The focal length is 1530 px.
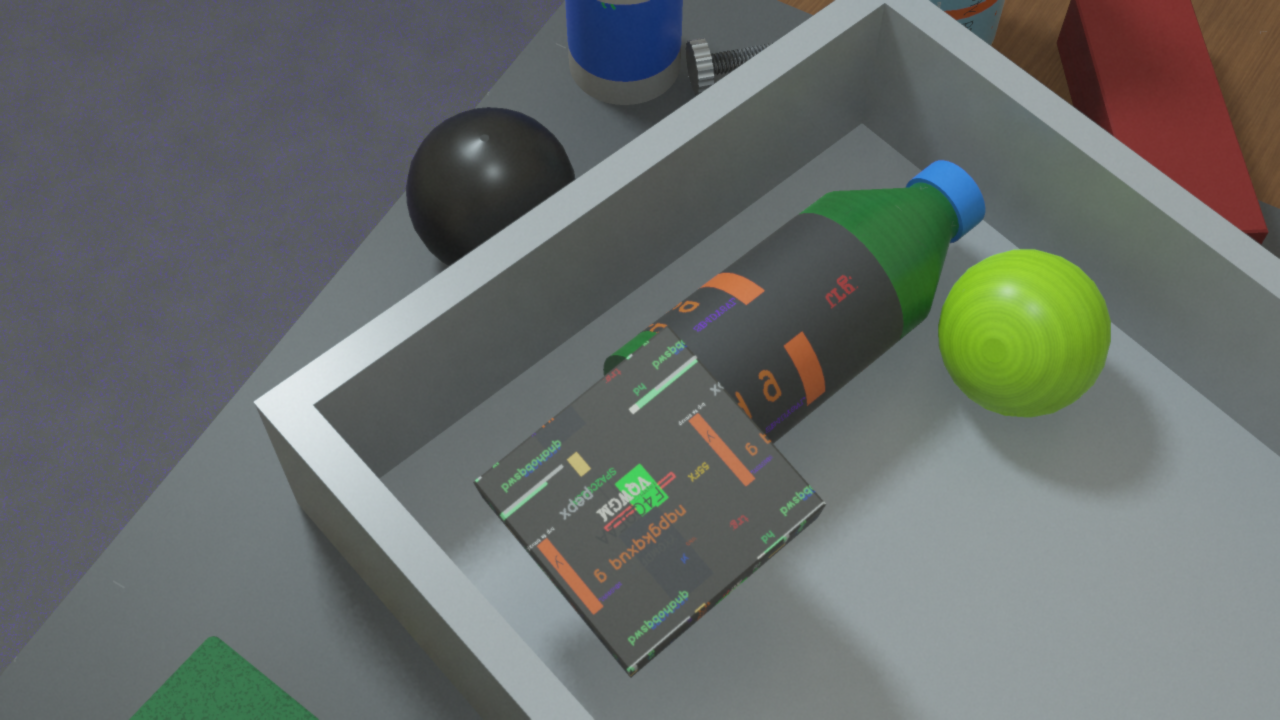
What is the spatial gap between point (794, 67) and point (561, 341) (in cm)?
13.8

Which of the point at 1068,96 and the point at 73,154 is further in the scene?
the point at 73,154

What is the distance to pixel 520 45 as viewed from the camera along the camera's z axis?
1876 mm

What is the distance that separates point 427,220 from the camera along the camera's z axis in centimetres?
58.0

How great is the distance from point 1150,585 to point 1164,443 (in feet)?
0.196

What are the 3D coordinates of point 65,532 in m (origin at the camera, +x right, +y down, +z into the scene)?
(-0.576, 0.173, 1.533)

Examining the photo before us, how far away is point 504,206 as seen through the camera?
57.0 cm

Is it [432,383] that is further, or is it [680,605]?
[432,383]

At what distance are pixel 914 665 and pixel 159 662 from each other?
0.865ft

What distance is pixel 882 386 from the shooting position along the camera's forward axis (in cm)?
59.1

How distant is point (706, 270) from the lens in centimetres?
61.9

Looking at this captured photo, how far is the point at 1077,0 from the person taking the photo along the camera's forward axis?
2.155ft

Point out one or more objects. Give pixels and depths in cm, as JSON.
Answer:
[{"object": "ball", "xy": [481, 178], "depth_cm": 56.8}, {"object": "bottle", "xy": [823, 294], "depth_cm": 54.2}]

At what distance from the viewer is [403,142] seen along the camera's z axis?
1796mm

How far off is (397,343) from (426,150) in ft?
0.325

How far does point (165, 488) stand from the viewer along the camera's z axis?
0.571 m

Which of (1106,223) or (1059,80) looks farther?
(1059,80)

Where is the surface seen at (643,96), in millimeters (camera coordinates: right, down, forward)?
(2, -115, 666)
